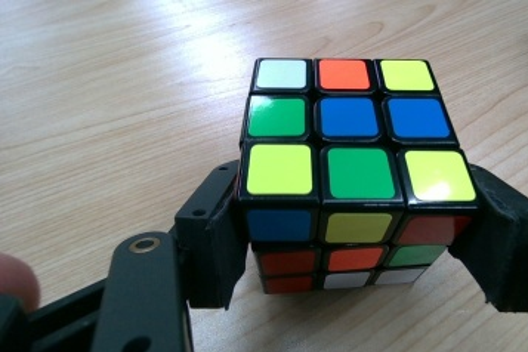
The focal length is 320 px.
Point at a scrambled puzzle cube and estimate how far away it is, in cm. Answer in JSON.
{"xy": [355, 195], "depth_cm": 6.9}
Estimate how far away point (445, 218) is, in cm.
7.2
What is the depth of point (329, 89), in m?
0.09
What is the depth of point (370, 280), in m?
0.11
